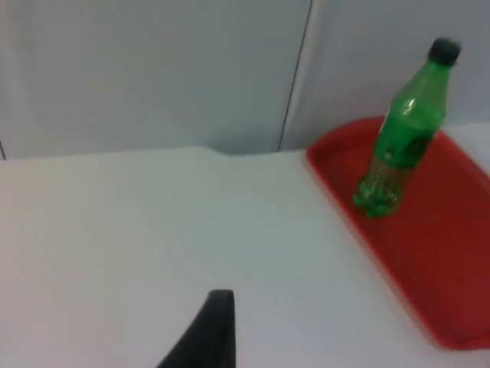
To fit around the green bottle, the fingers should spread 0.058 meters.
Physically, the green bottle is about 0.254 meters in length.
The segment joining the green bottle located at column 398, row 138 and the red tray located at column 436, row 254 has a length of 0.178 meters.
